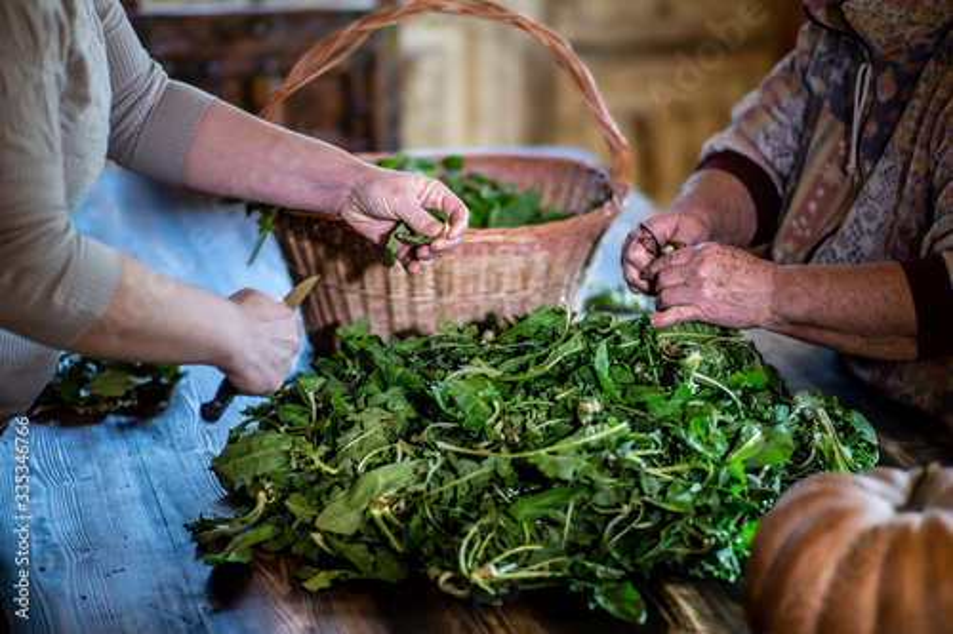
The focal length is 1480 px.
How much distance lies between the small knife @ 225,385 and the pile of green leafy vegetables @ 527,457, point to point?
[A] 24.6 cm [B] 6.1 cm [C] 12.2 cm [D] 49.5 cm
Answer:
A
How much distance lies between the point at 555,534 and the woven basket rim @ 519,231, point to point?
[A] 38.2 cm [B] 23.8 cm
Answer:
A
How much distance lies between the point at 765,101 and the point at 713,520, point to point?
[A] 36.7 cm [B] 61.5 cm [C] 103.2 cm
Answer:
B
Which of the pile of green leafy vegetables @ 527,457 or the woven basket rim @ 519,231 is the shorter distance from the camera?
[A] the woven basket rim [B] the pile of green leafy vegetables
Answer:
B
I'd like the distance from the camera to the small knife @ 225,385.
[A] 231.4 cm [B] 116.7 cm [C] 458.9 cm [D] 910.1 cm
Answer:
B
